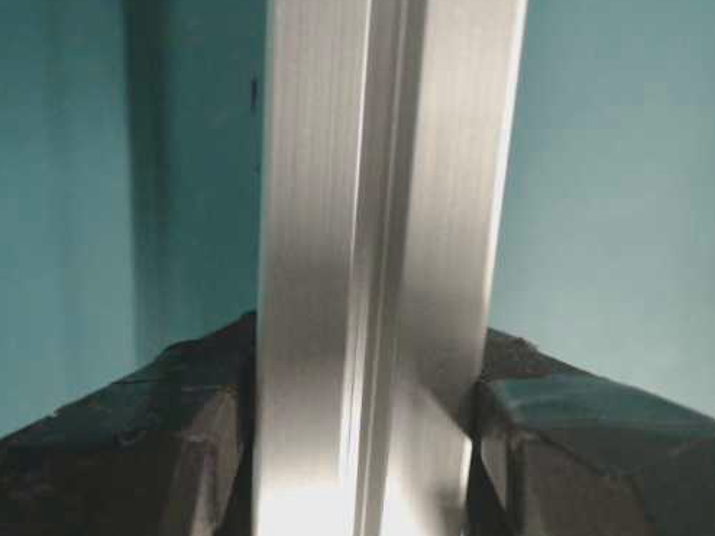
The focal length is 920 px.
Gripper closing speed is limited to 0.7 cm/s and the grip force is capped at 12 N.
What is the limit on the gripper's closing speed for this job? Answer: The gripper's closing speed is limited to 0.7 cm/s.
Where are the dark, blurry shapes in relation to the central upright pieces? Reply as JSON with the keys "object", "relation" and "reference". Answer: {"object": "dark blurry shapes", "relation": "on both sides of the lower part of", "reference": "central upright pieces"}
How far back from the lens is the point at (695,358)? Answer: around 223 millimetres
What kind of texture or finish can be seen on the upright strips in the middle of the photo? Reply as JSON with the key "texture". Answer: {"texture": "brushed, with fine lengthwise lines"}
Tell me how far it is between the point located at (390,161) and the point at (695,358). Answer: around 138 millimetres
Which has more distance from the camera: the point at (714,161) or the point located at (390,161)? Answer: the point at (714,161)
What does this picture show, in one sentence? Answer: A close-up of two upright, silvery brushed-metal strips side by side in front of a teal surface, with dark, blurry shapes at the lower left and right.
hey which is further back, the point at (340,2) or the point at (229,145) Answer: the point at (229,145)
